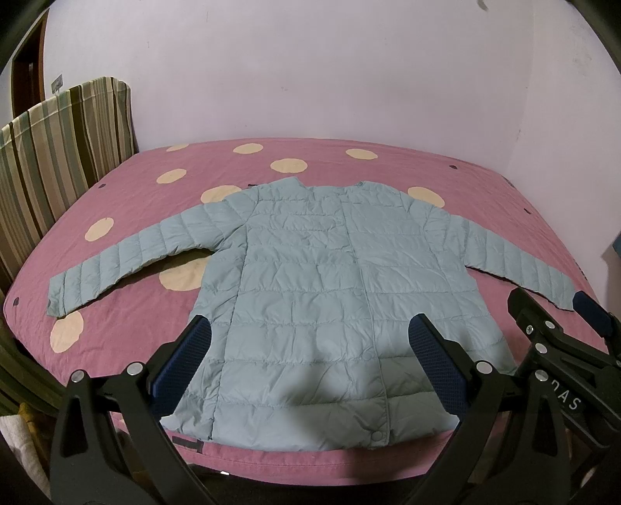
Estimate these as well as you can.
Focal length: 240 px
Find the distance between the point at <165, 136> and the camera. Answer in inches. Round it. 35 in
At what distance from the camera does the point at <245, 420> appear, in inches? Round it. 7 in
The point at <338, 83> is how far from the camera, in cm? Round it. 76 cm
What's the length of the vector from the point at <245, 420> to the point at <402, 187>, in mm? 666 mm
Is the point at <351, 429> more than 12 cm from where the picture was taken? Yes
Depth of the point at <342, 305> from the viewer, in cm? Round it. 31 cm
